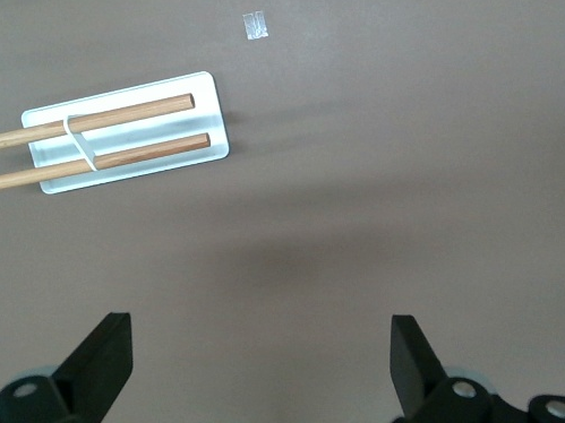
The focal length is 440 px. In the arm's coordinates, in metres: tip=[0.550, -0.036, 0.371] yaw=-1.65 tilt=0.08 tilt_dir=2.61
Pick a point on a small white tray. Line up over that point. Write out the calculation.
Small white tray: pixel (147, 131)
Where the gripper would land: (293, 158)
Error right in the picture ≈ -0.176 m
Error up in the picture ≈ 0.037 m
Picture right, in the arm's axes = (cos(yaw), sin(yaw)) = (cos(-1.65), sin(-1.65)) = (-0.079, -0.997)
Picture up, in the arm's axes = (-sin(yaw), cos(yaw)) = (0.997, -0.079)
Move = error right * picture right + error up * picture up = -0.176 * (-0.079, -0.997) + 0.037 * (0.997, -0.079) = (0.051, 0.173) m
Goal = tip + move = (0.550, -0.036) + (0.051, 0.173) = (0.601, 0.137) m
Length of the move = sqrt(0.051^2 + 0.173^2) = 0.180 m
Lined up to begin with (within 0.02 m)? 0.180 >= 0.02, so no
